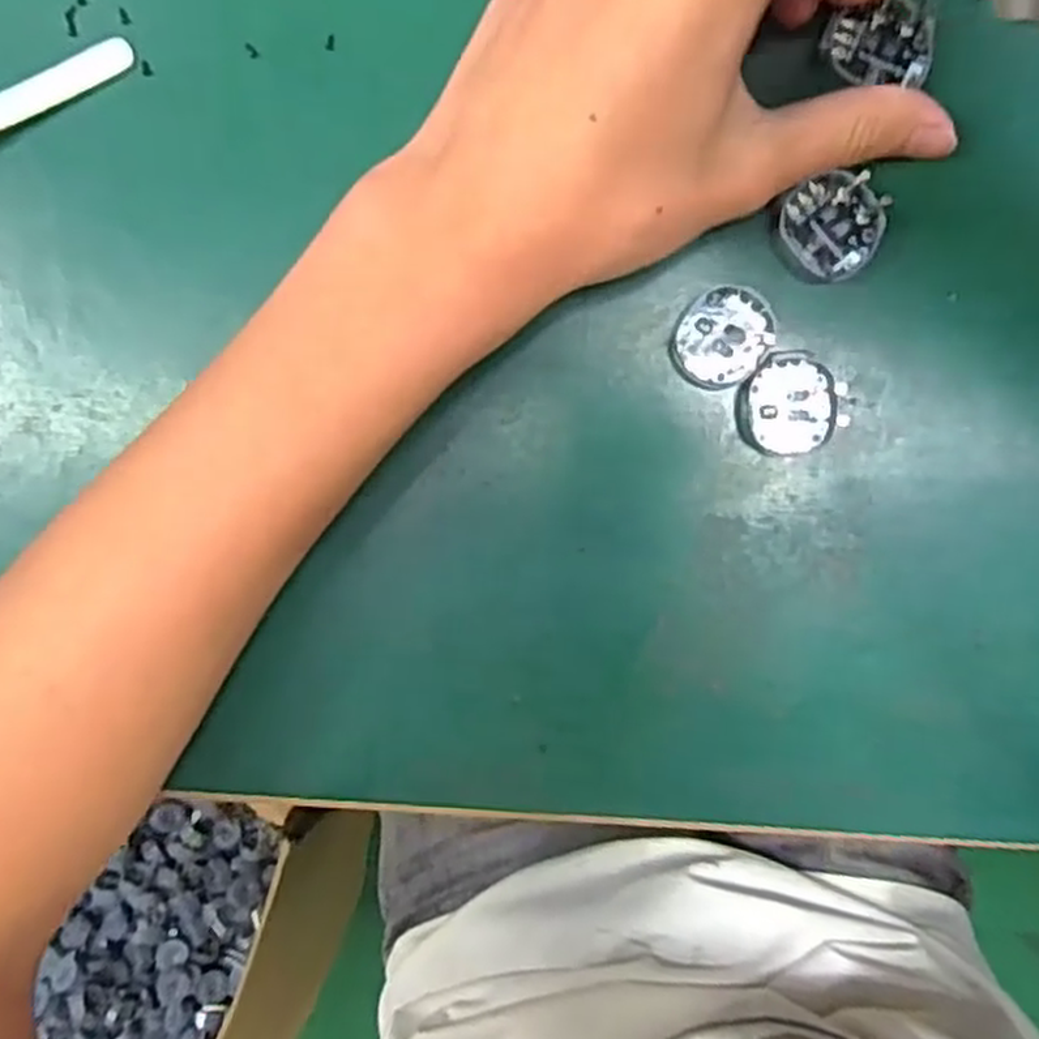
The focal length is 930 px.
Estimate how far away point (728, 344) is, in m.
0.257
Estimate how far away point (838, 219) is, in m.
0.249
